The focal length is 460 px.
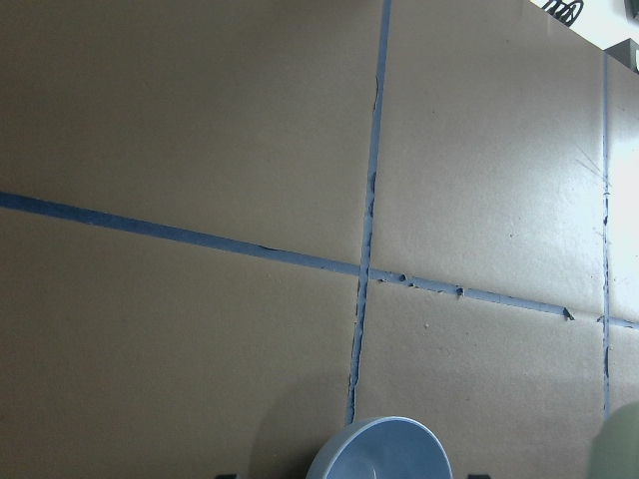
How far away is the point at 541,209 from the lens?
22.60 inches

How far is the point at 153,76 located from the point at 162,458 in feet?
0.92

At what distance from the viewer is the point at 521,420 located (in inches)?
20.11

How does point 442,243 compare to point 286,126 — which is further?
point 442,243

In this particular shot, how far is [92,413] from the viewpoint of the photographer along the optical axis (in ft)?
1.01

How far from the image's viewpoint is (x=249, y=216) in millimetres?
381

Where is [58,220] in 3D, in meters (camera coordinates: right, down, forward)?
(-0.176, -0.015, 0.312)

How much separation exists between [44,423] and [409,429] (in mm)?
262

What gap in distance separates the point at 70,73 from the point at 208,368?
0.23 m

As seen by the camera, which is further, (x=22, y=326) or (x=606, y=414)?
(x=606, y=414)

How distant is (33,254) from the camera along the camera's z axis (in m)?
0.30

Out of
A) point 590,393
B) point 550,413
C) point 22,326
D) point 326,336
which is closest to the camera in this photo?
point 22,326

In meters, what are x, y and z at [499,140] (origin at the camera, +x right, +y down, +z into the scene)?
(0.213, -0.121, 0.550)

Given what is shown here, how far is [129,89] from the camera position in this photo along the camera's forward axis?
345mm

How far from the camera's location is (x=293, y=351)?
385 mm

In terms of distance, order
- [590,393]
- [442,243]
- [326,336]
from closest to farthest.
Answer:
[326,336] < [442,243] < [590,393]

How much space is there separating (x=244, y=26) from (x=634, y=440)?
0.69m

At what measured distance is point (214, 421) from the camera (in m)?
0.35

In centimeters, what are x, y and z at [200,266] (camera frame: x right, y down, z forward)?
(-9.2, 1.9, 35.5)

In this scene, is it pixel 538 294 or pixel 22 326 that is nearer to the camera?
pixel 22 326

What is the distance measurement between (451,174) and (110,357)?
37.5 centimetres

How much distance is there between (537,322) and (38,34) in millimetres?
557

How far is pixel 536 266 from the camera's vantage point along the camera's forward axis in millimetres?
556
